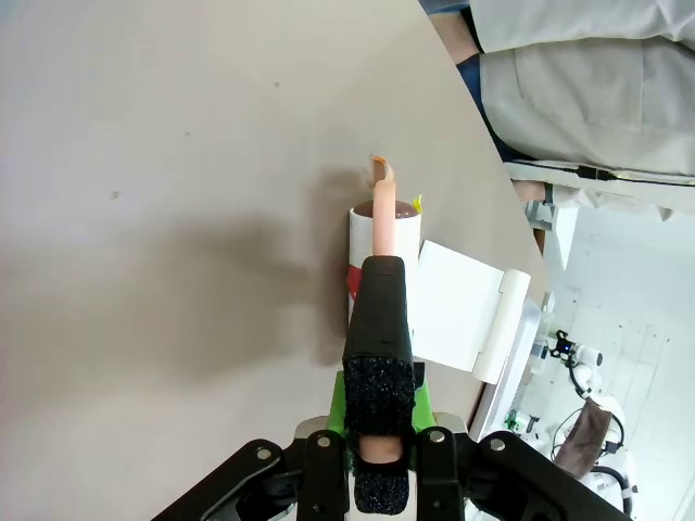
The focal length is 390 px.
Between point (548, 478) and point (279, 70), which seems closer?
point (548, 478)

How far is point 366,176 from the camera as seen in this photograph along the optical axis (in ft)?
0.857

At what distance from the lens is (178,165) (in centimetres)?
15.6

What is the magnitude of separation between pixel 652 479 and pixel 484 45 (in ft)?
12.816

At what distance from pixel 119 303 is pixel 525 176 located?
2.104 ft

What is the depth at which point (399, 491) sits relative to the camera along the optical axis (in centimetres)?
10.7

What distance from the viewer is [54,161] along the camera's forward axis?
11.2cm

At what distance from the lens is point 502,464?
8.4cm

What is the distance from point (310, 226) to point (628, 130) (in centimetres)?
50.6

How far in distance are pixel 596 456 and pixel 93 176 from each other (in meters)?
0.949

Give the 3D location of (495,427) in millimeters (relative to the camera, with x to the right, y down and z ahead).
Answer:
(373, 405, 888)

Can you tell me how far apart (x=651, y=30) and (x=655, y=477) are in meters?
3.857

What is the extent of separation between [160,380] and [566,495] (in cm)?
17.2

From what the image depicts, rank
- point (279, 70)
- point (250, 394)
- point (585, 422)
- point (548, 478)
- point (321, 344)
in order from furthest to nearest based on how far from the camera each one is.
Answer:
1. point (585, 422)
2. point (321, 344)
3. point (250, 394)
4. point (279, 70)
5. point (548, 478)

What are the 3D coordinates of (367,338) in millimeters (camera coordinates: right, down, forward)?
(6, 21, 112)

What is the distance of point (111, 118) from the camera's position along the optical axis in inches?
4.96

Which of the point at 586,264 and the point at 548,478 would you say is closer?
the point at 548,478

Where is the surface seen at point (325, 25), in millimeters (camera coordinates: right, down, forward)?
(-13, -138, 198)

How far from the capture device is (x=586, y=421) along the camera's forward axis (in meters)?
0.703

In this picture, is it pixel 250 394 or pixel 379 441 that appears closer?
pixel 379 441

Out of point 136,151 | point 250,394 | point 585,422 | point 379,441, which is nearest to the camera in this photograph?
point 379,441

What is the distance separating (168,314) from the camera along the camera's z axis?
16.8 cm

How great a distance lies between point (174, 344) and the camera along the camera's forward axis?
173 millimetres
